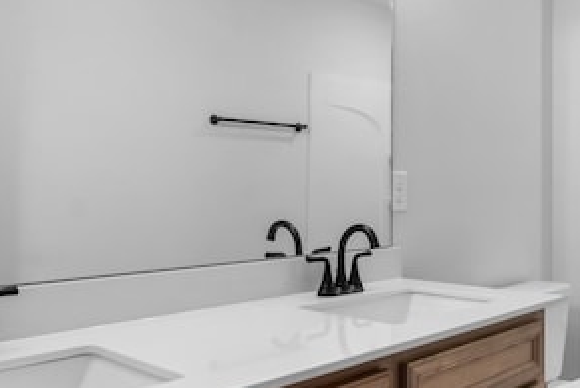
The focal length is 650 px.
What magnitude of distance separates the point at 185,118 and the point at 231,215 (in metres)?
0.27

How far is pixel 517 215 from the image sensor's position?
256cm

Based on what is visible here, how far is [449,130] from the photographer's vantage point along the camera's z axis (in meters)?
2.25

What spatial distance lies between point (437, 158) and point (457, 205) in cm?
20

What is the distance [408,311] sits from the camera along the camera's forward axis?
1.81 m

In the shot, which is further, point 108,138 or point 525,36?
point 525,36

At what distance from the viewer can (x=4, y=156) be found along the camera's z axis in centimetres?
133

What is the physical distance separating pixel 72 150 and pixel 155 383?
0.56m

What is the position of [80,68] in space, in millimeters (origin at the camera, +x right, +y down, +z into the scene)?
(-425, -259, 1423)

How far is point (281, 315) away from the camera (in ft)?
4.97

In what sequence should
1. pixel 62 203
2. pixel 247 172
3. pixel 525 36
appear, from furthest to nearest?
pixel 525 36
pixel 247 172
pixel 62 203

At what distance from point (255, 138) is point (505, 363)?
85cm

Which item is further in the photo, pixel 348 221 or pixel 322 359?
pixel 348 221

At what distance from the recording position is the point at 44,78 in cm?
137

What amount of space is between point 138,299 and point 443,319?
0.68 meters

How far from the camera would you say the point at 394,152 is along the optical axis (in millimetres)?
2034

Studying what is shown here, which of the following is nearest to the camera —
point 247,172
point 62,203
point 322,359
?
point 322,359

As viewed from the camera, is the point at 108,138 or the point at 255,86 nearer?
the point at 108,138

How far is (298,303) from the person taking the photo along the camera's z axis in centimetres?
165

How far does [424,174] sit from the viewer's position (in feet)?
7.06

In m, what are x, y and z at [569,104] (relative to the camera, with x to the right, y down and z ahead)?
(1.21, -0.39, 2.69)

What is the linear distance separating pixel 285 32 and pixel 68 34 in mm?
598

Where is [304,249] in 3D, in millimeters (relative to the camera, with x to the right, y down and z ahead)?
(48, 155, 1819)
